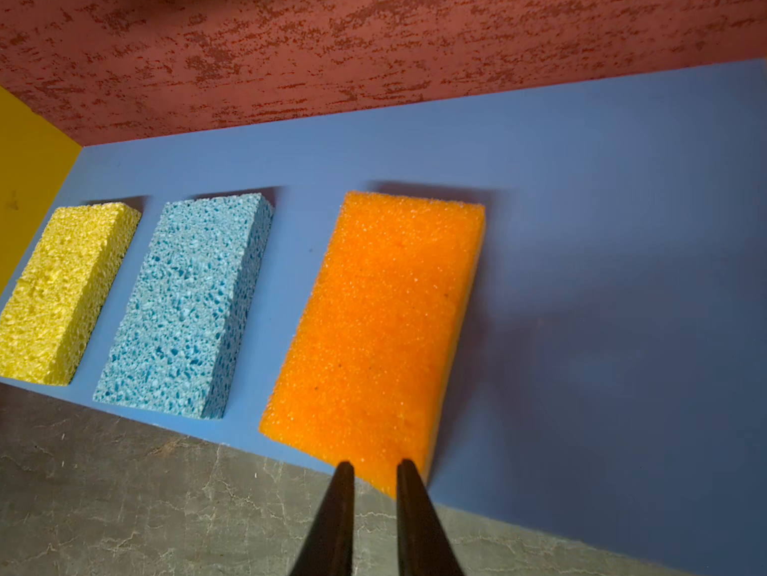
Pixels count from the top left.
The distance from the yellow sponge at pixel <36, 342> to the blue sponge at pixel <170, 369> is 11.7 centimetres.
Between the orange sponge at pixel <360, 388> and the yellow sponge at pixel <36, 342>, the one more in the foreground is the orange sponge.
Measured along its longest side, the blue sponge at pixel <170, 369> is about 11.8 centimetres.
